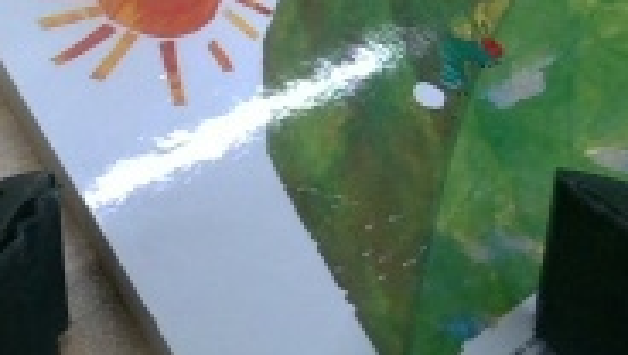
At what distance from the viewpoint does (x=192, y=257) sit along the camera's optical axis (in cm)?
9.3

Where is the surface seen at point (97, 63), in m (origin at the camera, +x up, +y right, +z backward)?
(0.016, -0.031, -0.103)

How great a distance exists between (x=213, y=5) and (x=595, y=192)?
6.3 centimetres

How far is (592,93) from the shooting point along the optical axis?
130mm

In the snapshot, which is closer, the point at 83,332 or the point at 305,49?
the point at 83,332

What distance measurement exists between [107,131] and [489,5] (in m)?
0.075

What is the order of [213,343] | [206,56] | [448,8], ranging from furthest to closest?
[448,8] → [206,56] → [213,343]

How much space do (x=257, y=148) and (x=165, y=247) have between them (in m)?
0.020

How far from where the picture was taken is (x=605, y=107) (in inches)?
5.06

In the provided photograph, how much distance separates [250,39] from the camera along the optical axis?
0.115m

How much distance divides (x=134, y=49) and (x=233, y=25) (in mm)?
17

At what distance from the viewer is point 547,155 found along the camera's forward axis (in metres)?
0.117

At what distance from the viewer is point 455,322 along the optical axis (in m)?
0.098

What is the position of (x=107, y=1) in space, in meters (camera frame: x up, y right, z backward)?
(0.027, -0.032, -0.111)

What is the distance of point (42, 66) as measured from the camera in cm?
10.0

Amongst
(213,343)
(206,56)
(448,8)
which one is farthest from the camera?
(448,8)

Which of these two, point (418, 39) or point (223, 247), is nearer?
point (223, 247)

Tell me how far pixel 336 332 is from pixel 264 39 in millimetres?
48

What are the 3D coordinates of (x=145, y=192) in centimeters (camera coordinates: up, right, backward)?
(-0.2, -2.2, -9.5)

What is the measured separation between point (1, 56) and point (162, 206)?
0.113 feet

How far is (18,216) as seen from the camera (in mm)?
78

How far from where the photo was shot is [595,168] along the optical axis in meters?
0.119

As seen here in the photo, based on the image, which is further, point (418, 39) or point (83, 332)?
point (418, 39)
